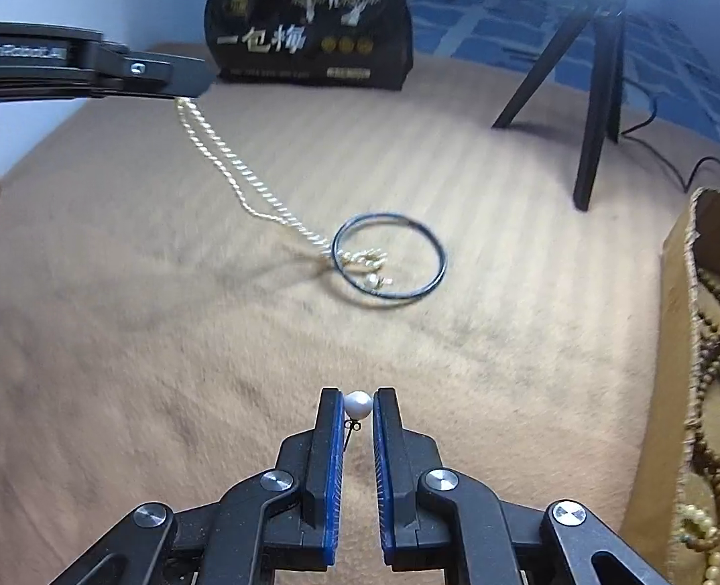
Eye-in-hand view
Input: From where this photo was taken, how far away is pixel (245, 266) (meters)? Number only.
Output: 0.261
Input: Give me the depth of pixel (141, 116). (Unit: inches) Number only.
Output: 16.3
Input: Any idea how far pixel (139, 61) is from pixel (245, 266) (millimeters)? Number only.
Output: 151
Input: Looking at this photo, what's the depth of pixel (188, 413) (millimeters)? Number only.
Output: 201
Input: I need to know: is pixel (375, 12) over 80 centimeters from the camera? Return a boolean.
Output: false
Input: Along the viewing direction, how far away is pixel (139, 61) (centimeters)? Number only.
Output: 13.3
